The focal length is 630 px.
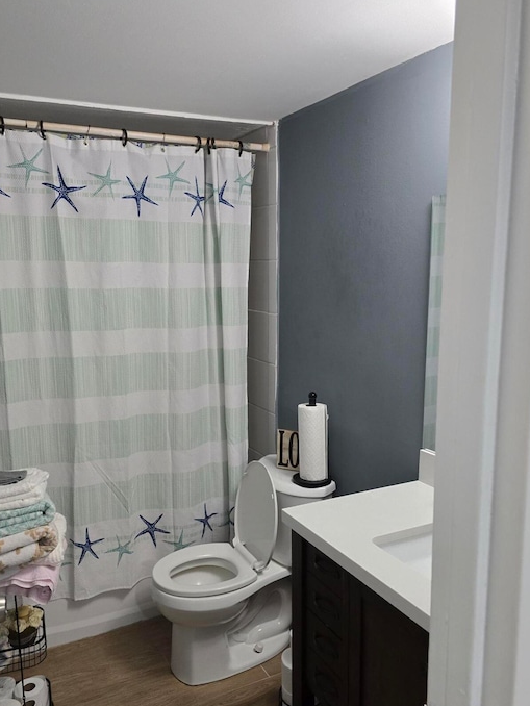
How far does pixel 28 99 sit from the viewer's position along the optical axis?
2252 millimetres

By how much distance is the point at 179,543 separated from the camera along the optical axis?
8.96 ft

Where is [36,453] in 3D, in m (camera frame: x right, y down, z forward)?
(-0.90, 0.40, 2.44)

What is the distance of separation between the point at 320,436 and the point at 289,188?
1.04 m

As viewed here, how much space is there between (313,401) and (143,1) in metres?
1.41

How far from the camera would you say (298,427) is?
2.48m

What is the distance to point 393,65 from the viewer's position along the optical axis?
2.02m

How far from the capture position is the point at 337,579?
159cm

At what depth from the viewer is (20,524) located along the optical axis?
1.73 metres

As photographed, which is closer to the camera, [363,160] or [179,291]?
[363,160]

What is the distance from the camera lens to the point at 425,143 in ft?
6.37

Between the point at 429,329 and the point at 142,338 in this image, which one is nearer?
the point at 429,329

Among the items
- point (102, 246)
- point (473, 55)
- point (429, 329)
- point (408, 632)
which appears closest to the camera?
point (473, 55)

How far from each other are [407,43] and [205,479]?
72.0 inches

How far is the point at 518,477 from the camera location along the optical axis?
2.21 feet

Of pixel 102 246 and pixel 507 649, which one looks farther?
pixel 102 246

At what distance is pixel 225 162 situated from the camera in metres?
2.63

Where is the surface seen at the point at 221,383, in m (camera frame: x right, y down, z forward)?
(-0.19, 0.14, 2.77)

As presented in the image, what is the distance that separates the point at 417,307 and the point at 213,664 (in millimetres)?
1516

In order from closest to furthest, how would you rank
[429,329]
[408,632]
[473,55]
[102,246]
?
[473,55] → [408,632] → [429,329] → [102,246]

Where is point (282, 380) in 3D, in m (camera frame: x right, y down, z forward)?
(0.08, 0.12, 2.79)

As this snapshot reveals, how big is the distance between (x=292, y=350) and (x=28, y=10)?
1574mm

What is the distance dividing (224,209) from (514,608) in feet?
7.20
